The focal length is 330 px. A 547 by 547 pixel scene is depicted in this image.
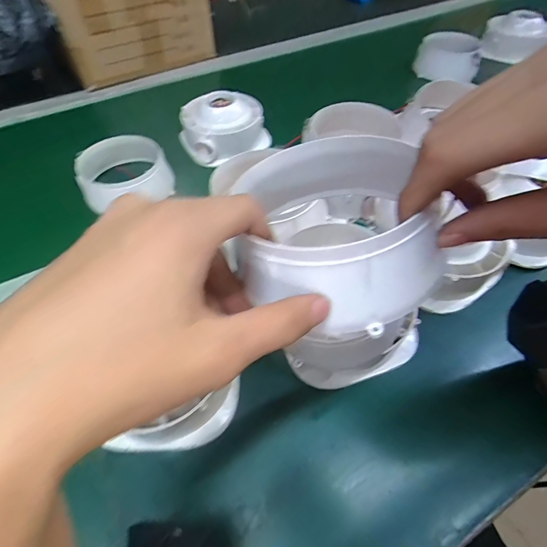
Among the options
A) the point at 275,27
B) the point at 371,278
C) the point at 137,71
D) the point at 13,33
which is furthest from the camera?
the point at 275,27

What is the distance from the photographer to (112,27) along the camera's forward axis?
61.0 cm

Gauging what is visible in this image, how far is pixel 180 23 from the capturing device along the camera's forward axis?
67.0 cm

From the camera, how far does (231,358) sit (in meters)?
0.121

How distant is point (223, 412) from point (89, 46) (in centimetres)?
69.3

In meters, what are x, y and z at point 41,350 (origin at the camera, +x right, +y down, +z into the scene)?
(-0.064, 0.021, 0.092)

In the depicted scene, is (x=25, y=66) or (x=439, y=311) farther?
(x=25, y=66)

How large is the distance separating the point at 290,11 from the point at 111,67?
1.073m

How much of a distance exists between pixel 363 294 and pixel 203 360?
0.264 feet

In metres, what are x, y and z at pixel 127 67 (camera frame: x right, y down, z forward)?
(-0.290, -0.410, 0.665)

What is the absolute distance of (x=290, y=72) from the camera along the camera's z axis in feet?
3.296

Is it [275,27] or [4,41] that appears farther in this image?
[275,27]

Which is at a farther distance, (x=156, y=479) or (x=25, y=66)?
(x=25, y=66)

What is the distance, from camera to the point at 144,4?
619mm

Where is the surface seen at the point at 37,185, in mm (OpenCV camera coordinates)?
(-706, -265, 1000)

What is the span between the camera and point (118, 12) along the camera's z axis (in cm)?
60.3

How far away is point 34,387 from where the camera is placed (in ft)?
0.291

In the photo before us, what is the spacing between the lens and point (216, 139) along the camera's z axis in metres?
0.510

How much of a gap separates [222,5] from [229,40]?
114 mm

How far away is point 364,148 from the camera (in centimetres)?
21.7

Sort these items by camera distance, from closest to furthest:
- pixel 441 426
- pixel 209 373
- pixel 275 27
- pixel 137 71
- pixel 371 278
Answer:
1. pixel 209 373
2. pixel 371 278
3. pixel 441 426
4. pixel 137 71
5. pixel 275 27

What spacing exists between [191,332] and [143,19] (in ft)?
2.470
